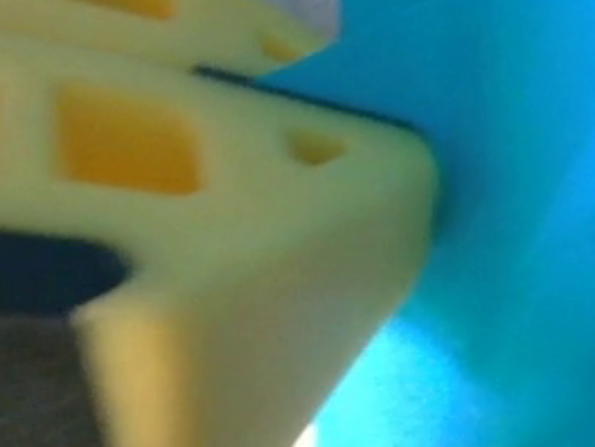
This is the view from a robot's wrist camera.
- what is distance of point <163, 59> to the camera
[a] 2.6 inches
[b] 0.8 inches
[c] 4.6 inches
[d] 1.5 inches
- a
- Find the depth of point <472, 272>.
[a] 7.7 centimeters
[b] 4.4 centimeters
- a
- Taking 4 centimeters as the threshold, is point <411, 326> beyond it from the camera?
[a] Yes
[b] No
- a
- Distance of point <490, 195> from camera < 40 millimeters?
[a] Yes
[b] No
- b
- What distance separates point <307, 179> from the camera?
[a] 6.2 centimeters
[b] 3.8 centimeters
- a
